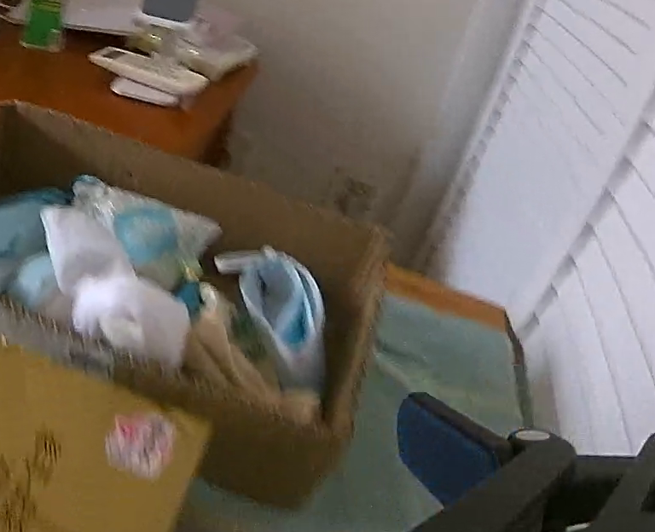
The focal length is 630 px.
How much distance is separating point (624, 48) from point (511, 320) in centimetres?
24.1

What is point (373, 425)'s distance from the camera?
313mm

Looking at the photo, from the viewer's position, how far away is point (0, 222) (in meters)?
0.272

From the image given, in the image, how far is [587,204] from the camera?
390mm

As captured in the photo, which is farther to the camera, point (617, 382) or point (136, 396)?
point (617, 382)

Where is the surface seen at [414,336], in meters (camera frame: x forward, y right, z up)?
(0.382, 0.053, -0.042)

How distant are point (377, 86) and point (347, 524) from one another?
0.741m

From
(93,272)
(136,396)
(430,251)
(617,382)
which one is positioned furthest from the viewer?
(430,251)

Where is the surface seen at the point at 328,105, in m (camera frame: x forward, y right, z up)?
(0.926, 0.006, 0.237)

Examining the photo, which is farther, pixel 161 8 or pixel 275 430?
pixel 161 8

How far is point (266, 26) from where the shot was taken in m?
0.863

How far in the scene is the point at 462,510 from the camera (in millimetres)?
74

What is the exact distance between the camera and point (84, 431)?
0.191 metres

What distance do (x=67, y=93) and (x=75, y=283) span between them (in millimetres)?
451

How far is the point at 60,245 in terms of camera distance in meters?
0.259

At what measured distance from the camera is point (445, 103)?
2.930 feet

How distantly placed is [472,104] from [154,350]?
0.751 meters

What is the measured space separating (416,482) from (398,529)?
0.100 feet

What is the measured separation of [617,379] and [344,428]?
162mm

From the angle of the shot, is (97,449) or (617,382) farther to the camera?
(617,382)

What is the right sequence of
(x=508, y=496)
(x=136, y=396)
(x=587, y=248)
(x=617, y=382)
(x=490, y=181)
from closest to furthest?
(x=508, y=496)
(x=136, y=396)
(x=617, y=382)
(x=587, y=248)
(x=490, y=181)

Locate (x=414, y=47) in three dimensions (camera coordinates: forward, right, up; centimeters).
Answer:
(86.2, 13.1, 30.6)

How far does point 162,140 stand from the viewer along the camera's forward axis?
23.78 inches
